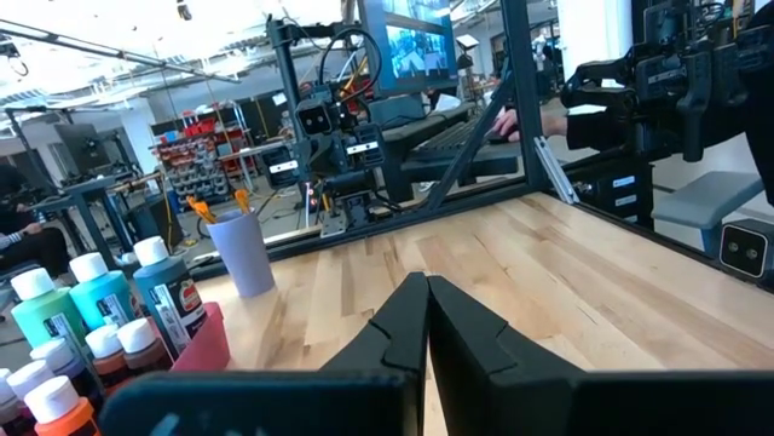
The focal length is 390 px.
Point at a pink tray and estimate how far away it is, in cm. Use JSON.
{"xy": [206, 356], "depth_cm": 40.1}
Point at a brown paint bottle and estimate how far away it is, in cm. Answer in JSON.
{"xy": [146, 356], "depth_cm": 37.7}
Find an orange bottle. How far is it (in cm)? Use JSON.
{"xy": [63, 411], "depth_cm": 30.4}
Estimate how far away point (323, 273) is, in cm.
51.8
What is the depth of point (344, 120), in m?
0.56
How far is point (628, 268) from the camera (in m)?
0.37
